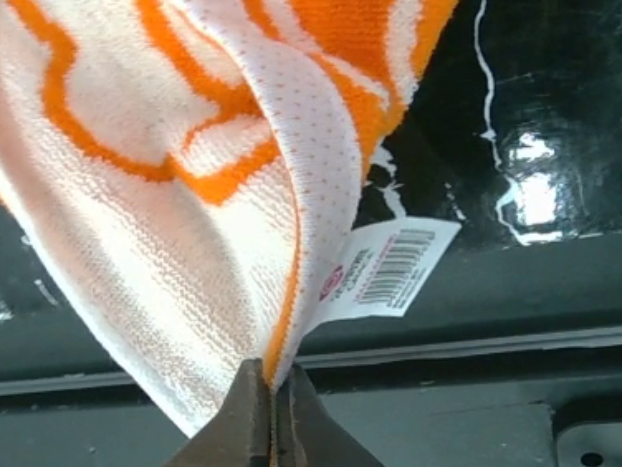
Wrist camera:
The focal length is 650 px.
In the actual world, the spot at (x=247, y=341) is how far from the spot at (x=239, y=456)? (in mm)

52 millimetres

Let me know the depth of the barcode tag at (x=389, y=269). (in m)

0.177 metres

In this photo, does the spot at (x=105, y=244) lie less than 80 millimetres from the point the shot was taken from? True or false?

false

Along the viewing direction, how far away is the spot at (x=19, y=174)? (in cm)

15.4 centimetres

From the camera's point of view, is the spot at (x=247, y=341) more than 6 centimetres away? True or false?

true

